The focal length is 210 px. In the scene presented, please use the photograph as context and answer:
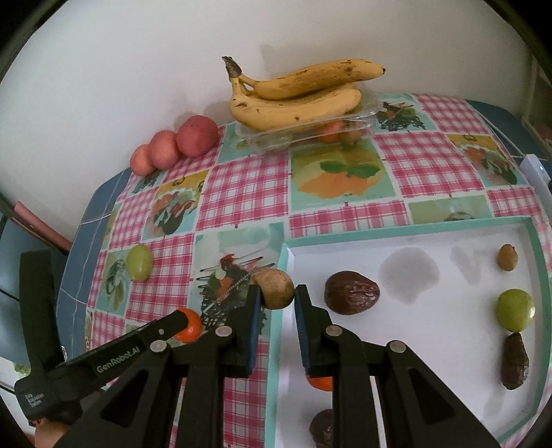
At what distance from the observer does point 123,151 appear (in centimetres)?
42.4

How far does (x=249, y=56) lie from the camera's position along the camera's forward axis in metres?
0.256

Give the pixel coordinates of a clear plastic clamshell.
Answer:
(306, 132)

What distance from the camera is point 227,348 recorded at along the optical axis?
68mm

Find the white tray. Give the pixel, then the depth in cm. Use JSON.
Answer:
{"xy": [448, 261], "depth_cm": 14.5}

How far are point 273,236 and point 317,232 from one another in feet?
0.150

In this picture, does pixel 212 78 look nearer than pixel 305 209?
No

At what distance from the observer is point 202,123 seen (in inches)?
12.01

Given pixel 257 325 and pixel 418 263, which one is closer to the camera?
pixel 257 325

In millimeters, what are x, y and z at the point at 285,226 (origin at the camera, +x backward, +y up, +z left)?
(-217, 11, -10)

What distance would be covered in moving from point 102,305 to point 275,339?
1.080 ft

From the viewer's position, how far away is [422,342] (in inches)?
4.98

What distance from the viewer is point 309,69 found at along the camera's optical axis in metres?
0.200

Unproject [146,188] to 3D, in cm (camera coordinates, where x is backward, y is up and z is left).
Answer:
(-36.4, 9.8, 25.9)

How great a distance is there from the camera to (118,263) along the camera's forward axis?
0.294 m

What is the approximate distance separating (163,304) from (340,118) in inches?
11.73

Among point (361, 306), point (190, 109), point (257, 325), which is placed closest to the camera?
point (257, 325)

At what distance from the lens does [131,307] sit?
0.241m

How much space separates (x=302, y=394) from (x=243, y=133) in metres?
0.278
